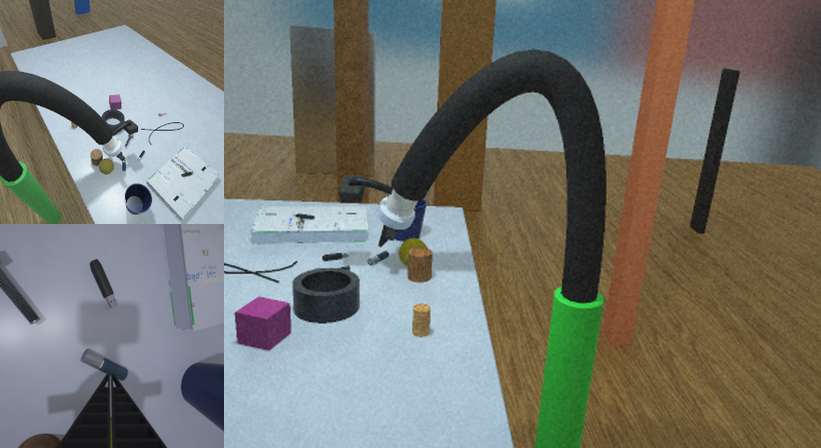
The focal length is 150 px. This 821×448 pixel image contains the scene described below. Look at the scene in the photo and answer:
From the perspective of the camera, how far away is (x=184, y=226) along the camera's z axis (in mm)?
153

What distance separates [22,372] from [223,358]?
270 mm

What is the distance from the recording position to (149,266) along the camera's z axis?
172mm

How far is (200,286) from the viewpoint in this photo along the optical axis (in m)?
0.165

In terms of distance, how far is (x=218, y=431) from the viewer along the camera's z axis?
9.11 inches

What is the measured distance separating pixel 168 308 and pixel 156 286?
31 mm

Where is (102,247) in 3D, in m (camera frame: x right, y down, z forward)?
(-0.010, -0.091, 0.151)

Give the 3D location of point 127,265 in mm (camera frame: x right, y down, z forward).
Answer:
(18, -78, 163)

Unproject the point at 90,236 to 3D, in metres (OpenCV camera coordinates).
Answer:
(-0.022, -0.100, 0.146)

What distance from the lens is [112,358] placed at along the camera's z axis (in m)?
0.162

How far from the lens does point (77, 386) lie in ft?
0.489

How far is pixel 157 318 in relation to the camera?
0.180 meters

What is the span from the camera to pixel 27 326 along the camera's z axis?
0.130 m

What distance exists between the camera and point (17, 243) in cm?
12.5

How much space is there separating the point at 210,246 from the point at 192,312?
0.256 feet
